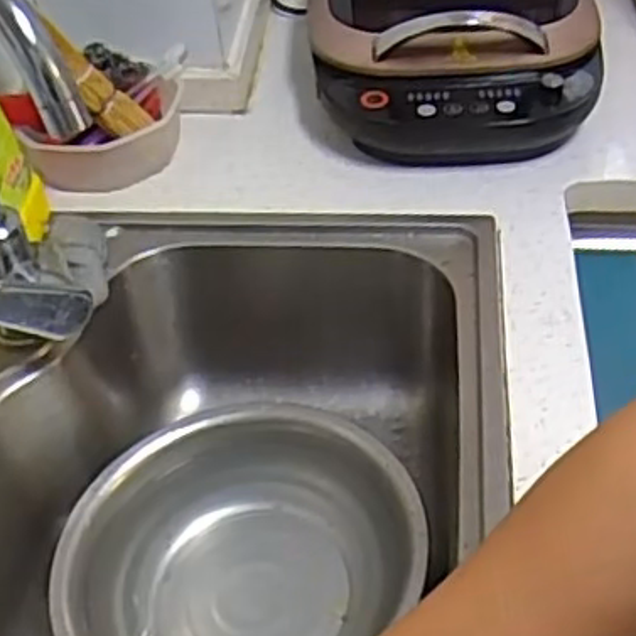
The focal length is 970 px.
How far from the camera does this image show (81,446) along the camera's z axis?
2.769 ft

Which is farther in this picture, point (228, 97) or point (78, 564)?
point (228, 97)

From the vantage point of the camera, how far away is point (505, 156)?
0.905 m

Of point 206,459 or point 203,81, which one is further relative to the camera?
point 203,81

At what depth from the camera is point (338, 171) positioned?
0.928 metres

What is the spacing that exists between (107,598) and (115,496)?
7.7 centimetres

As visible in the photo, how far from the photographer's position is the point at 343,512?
0.828 m

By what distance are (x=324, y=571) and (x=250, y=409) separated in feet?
0.489

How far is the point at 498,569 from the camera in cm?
39.6

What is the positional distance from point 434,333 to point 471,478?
18.9 centimetres

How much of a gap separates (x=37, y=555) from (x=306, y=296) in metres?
0.312

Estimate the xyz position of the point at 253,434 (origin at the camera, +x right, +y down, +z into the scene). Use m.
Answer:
(-0.054, 0.100, 0.855)

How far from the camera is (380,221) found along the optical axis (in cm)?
85.3

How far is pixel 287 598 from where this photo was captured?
2.617 ft

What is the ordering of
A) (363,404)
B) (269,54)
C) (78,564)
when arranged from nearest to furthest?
(78,564)
(363,404)
(269,54)

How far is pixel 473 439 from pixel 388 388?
9.16 inches

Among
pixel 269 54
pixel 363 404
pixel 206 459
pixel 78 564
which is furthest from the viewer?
pixel 269 54

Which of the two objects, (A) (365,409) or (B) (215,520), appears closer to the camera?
(B) (215,520)

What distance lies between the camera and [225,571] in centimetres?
81.4

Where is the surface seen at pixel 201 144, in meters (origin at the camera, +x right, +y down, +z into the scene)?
(-0.116, -0.174, 0.971)

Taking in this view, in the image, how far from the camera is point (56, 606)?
2.413 ft

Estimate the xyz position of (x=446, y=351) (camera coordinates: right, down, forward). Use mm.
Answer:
(109, 28, 820)
